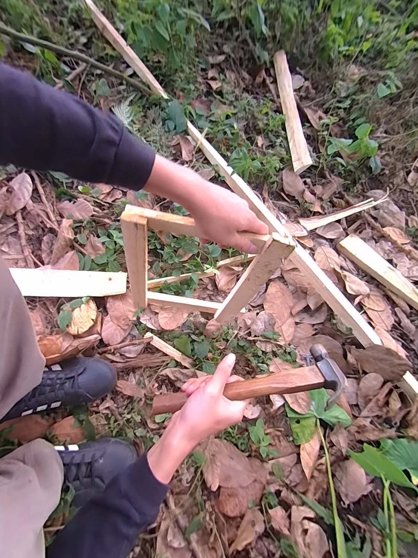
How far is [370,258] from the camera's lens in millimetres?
699

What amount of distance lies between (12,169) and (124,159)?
71.1cm

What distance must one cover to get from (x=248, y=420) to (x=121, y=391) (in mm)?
298

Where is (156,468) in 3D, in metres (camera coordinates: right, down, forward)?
(-0.064, 0.233, 0.277)

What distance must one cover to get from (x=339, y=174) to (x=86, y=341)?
964 millimetres

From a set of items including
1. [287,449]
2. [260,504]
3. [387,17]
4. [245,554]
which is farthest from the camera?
[387,17]

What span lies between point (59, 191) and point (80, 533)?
75.7cm

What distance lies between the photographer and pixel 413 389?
1.683 feet

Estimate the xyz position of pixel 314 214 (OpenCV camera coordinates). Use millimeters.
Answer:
(351, -215, 757)

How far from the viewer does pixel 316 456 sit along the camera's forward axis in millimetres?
477

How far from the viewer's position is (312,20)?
102.8 cm

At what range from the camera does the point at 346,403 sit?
542 mm

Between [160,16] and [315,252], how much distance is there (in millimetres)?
844

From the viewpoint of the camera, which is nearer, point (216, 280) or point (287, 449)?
point (287, 449)

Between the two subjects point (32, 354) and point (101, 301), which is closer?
point (32, 354)

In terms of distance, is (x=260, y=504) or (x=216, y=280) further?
(x=216, y=280)

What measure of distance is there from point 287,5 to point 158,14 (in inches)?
26.38

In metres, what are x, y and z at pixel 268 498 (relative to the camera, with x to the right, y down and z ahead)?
(0.119, 0.435, 0.447)

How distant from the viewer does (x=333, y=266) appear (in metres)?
0.68

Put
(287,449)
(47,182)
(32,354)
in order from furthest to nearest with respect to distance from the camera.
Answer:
(47,182) > (287,449) > (32,354)

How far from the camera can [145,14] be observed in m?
0.68

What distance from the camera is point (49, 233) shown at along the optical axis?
0.63m

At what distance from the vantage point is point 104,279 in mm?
594
